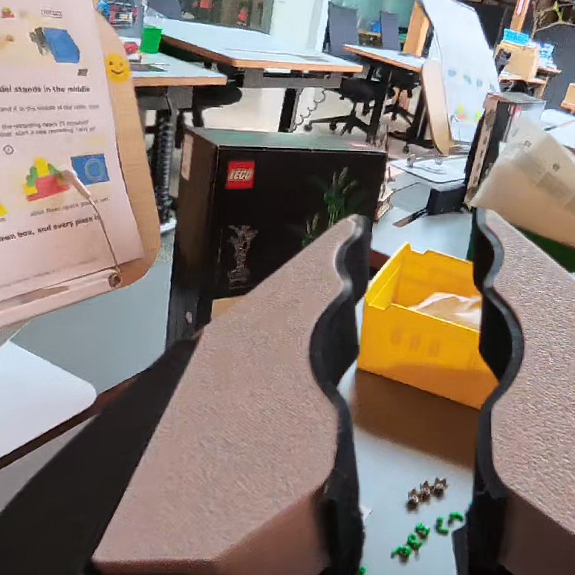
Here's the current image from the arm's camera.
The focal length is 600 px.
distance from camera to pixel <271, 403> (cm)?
The distance between the lens and pixel <271, 403> is 9 cm.
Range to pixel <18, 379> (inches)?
The camera sees pixel <18, 379> at a depth of 25 in.
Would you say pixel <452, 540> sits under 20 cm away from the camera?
no
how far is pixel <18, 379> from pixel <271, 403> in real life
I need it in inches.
Taking depth into account, pixel <271, 403> and pixel <18, 379> are 24 in apart.
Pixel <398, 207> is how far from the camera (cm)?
Looking through the camera, pixel <398, 207> is about 127 cm away.
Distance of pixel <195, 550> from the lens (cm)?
From the lens, pixel <195, 550> is about 7 cm away.
